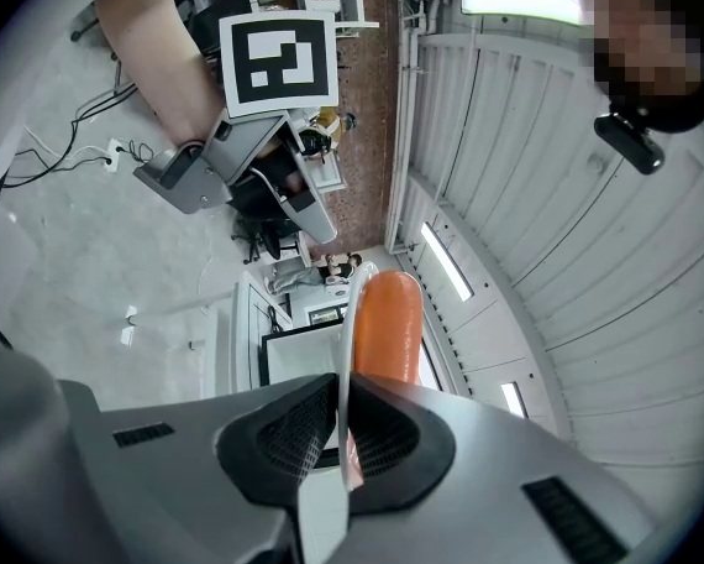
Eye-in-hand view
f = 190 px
Which object lies further away from the lens, the carrot at (x=387, y=327) or the point at (x=376, y=188)? The point at (x=376, y=188)
Which one is closer up, the point at (x=395, y=257) or the point at (x=287, y=152)? The point at (x=287, y=152)
How much distance separates the camera from the point at (x=441, y=269) in feet? Roughly 10.0 ft
From the camera, how far is the point at (x=367, y=252) in feet? Roughly 14.8 ft
does the point at (x=231, y=163) sit further than 0.14 ft away from the lens Yes
